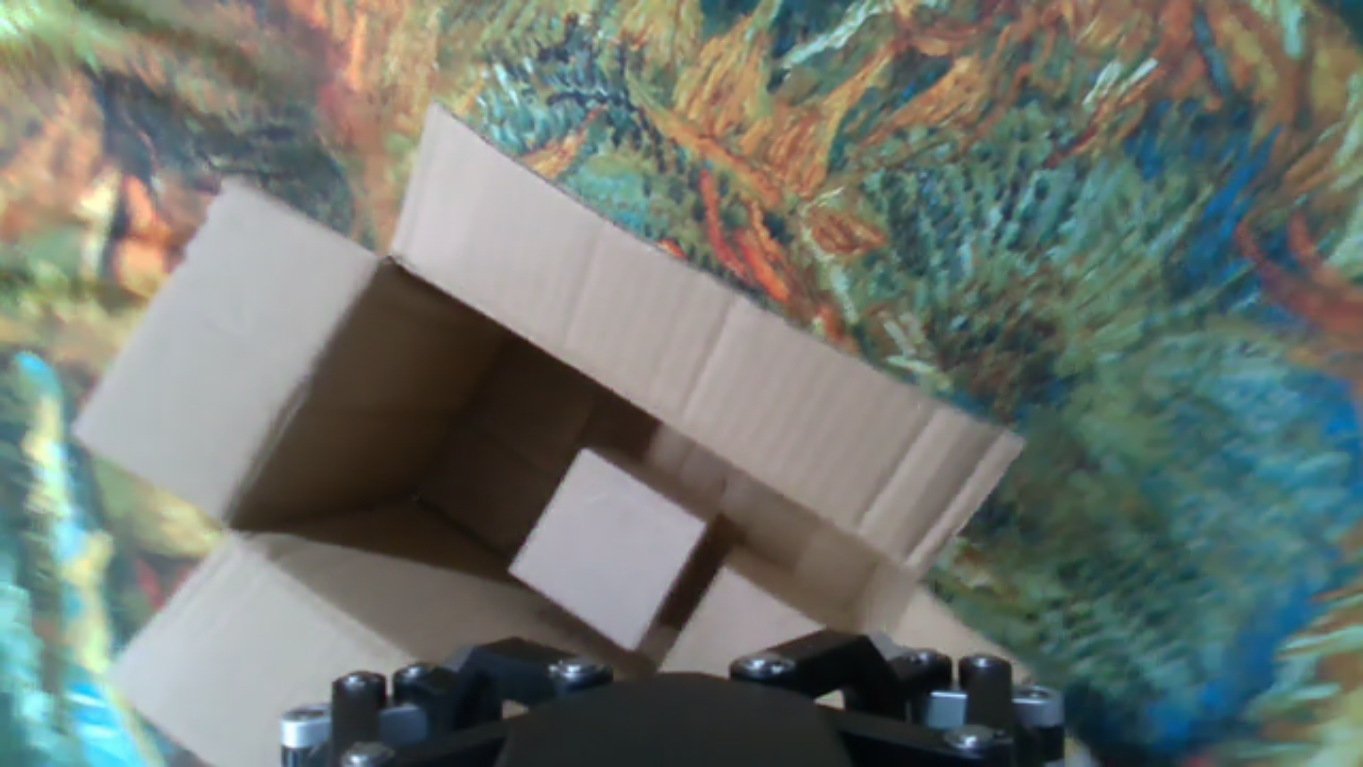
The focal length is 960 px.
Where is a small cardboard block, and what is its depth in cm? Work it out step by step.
Location: (614, 548)
Opposite edges: (545, 511), (671, 587)
Span in pixels = sqrt((671 - 545)**2 + (587 - 511)**2) = 147 px
Physical span ~ 5.9 cm
Depth = focal length * physical span / span in pixels = 960 * 5.9 / 147 = 38.5 cm
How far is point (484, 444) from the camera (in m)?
0.449
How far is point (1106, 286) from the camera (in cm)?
42.4
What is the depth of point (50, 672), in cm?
47.8
